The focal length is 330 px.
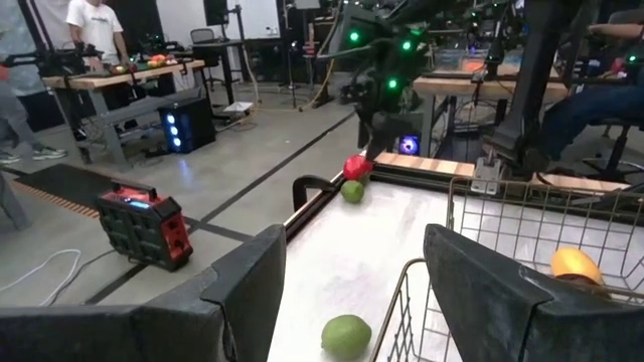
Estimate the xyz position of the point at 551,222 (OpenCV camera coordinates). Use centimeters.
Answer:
(39.9, 6.8, 56.8)

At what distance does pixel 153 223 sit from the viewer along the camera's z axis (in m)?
1.686

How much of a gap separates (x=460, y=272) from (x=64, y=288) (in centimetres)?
225.8

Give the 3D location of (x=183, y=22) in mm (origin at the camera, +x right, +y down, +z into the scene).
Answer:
(-1998, -2282, 4564)

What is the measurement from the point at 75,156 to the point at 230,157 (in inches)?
69.46

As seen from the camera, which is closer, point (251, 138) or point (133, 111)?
point (133, 111)

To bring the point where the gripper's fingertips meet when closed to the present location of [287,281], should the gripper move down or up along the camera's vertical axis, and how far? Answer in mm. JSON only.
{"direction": "down", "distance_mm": 135}

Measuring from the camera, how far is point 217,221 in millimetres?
2279

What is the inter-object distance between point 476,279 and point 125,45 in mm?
4401

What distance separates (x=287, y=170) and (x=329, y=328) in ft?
8.664

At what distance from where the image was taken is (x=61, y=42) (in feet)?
11.309

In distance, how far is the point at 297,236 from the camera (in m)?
0.618

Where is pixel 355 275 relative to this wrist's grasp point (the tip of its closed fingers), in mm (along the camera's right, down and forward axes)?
(39, 127, 412)

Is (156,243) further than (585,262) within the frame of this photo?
Yes

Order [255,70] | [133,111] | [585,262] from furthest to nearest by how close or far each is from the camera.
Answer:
[255,70] → [133,111] → [585,262]

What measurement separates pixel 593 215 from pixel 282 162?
271.7 centimetres

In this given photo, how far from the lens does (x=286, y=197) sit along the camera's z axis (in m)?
2.552

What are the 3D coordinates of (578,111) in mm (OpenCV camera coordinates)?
(1555, -448, 1980)

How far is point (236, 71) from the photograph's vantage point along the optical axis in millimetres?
5501

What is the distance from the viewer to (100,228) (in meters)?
2.253

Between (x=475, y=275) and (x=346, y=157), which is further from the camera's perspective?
(x=346, y=157)

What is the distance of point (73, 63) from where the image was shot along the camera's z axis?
306.5cm

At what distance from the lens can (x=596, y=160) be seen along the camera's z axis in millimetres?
2547

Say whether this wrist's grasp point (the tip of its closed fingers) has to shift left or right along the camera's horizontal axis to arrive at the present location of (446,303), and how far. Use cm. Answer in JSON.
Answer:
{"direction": "right", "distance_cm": 2.3}

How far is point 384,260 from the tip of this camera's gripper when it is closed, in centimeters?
46.1

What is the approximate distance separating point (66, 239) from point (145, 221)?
2.977 ft

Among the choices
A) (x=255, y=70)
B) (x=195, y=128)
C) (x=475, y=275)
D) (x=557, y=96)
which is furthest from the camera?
(x=255, y=70)
